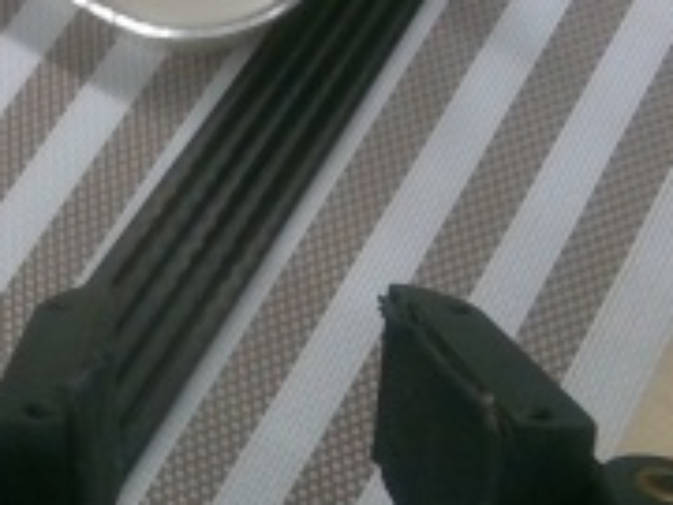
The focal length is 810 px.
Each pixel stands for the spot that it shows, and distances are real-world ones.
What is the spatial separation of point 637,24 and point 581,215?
1.86 inches

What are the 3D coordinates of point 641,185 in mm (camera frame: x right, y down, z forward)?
(61, -13, 184)

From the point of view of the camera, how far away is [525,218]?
0.177m

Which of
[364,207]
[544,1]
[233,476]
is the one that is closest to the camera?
[233,476]

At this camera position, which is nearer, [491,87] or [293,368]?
[293,368]

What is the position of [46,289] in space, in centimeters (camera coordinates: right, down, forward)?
(-5.8, 0.7, 15.5)

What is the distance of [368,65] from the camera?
17.8cm

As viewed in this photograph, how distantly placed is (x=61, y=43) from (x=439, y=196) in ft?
0.285

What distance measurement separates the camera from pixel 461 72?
18.5cm

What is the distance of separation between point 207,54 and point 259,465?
0.088 meters

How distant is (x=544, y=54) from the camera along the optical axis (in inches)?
7.44

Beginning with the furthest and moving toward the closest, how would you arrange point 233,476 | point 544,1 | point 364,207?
point 544,1
point 364,207
point 233,476

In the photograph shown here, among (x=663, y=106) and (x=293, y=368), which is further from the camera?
(x=663, y=106)

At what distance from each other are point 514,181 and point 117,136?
83mm

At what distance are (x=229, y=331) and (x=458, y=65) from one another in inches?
3.01

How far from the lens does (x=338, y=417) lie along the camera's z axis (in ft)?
0.517

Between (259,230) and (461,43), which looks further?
(461,43)

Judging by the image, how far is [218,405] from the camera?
0.506 ft

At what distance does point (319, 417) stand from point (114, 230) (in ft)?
0.182

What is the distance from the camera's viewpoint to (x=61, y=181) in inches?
6.38

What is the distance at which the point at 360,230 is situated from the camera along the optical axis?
17.0cm

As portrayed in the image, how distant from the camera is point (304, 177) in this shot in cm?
16.8

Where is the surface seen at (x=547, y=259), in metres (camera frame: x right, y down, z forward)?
(0.041, 0.002, 0.175)
